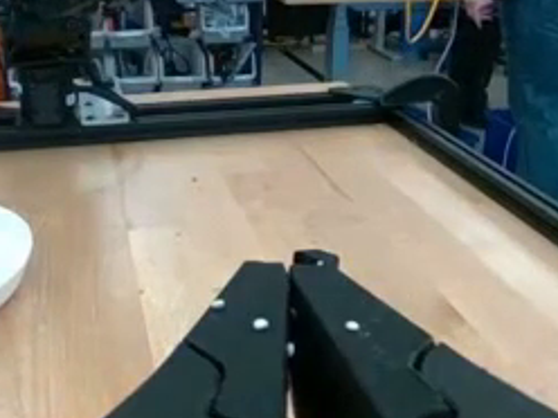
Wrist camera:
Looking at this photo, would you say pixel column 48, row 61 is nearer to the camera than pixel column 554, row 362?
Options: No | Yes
No
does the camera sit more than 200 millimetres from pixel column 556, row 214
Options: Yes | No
Yes
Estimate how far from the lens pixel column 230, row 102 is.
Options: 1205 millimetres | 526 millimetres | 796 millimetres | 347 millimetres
796 millimetres
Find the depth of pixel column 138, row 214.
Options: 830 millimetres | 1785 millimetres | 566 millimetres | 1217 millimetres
566 millimetres
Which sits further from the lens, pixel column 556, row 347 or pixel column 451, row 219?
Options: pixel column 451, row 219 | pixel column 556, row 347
pixel column 451, row 219
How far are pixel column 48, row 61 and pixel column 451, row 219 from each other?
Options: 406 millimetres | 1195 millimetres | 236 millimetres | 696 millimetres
406 millimetres
